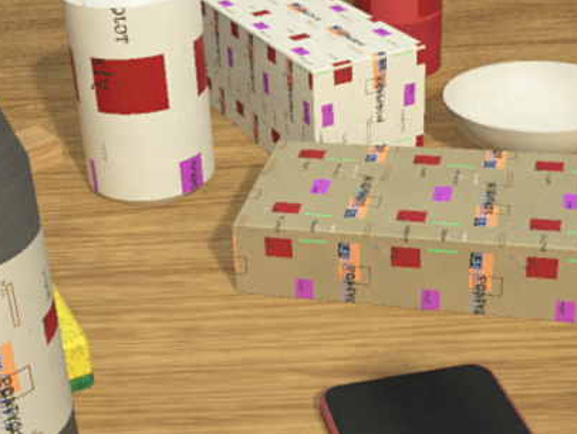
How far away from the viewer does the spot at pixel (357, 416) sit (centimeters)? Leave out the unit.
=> 43.9
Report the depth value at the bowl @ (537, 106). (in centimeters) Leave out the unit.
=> 69.0
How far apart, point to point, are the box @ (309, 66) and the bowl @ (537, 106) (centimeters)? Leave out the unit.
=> 17.1
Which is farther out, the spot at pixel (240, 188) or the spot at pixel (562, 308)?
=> spot at pixel (240, 188)
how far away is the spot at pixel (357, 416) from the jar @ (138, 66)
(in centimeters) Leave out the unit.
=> 23.2
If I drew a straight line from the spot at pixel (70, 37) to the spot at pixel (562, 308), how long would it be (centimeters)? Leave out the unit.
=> 28.5
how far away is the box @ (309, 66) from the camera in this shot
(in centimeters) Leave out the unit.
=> 59.2
